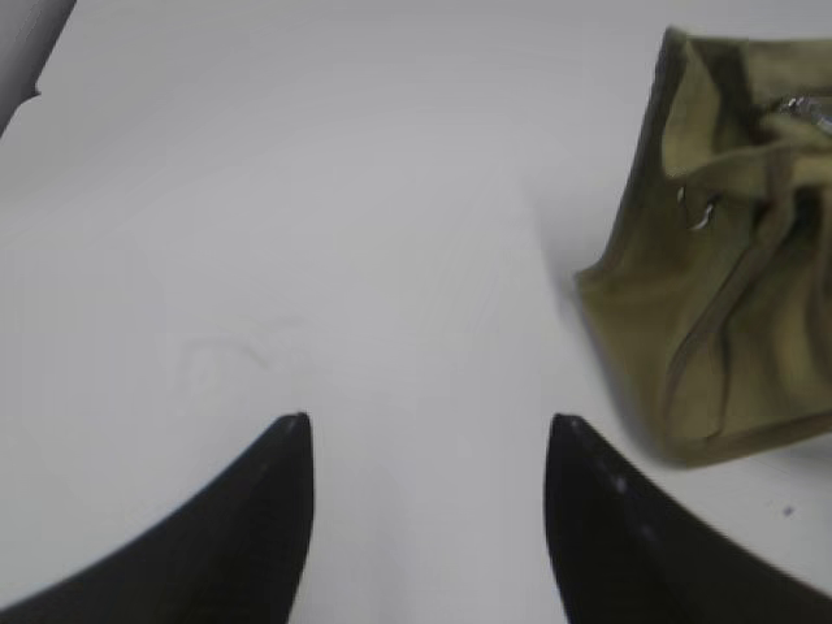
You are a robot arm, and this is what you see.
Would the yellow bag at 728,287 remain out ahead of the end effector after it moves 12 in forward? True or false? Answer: False.
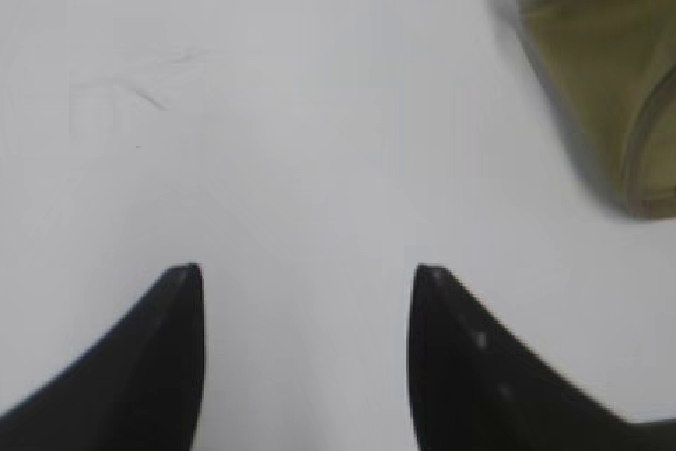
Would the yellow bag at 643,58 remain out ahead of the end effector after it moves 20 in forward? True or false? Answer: False.
